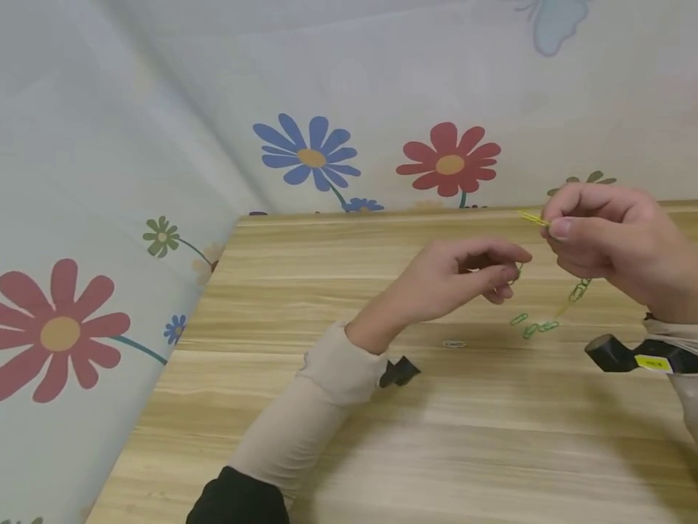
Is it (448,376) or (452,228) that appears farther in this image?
(452,228)

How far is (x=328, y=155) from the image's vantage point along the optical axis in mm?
538

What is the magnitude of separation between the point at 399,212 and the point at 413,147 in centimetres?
15.6

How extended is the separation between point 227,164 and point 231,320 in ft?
0.915

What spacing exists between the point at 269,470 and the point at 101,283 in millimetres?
330

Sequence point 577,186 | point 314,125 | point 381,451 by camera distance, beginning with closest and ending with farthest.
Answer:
point 577,186 < point 381,451 < point 314,125

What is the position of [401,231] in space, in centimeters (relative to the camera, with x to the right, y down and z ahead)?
(8.8, -5.5, 58.7)

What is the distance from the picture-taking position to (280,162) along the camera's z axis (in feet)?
1.895

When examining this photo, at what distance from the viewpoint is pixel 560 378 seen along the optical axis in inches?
15.77

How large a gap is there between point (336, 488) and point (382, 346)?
19.8 centimetres

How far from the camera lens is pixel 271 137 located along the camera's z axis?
533 mm

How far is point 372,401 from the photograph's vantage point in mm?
430

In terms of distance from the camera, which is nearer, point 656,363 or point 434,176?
point 656,363

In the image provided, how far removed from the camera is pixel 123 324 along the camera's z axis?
1.669 ft

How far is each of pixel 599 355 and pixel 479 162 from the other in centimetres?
34.3

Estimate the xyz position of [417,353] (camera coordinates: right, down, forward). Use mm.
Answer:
(90, 132, 457)

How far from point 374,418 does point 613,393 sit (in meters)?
0.276

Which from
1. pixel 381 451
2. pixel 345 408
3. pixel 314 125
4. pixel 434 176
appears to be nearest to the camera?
pixel 345 408

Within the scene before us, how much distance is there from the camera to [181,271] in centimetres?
61.9

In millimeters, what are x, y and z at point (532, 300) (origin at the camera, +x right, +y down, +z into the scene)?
(252, 58, 465)

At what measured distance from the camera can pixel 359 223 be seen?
0.624m

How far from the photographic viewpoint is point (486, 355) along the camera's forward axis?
1.440 ft
